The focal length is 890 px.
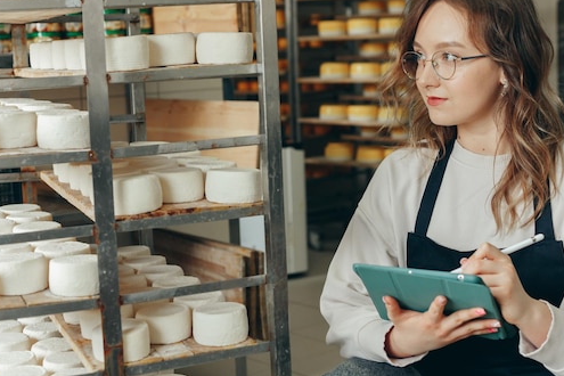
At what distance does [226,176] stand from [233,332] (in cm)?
45

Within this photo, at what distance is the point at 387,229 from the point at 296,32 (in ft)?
15.6

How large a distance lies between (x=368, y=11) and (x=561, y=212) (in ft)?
16.7

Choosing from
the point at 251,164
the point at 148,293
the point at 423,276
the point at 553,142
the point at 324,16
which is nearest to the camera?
the point at 423,276

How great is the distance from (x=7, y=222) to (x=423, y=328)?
1848 mm

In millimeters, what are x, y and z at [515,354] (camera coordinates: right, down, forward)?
(520, 372, 1966)

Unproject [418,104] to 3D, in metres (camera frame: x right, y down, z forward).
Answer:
(0.35, -0.21, 2.24)

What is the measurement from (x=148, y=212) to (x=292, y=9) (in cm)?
456

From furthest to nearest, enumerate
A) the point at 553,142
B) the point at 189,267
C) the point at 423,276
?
the point at 189,267, the point at 553,142, the point at 423,276

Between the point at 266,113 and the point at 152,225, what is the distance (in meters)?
0.43

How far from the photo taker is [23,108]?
2941 mm

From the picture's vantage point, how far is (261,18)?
94.3 inches

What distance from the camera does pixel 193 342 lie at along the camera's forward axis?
2595mm

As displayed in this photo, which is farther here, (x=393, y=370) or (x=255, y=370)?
(x=255, y=370)

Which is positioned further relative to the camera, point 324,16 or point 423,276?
point 324,16

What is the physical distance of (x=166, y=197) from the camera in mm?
2536

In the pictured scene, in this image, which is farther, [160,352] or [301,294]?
[301,294]

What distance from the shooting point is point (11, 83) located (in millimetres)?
2284

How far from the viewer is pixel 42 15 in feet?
10.6

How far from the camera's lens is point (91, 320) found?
2659mm

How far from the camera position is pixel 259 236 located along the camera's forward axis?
4.77 meters

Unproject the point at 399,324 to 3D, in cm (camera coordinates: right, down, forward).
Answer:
(24, 28, 183)

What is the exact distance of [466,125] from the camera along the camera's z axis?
2109mm
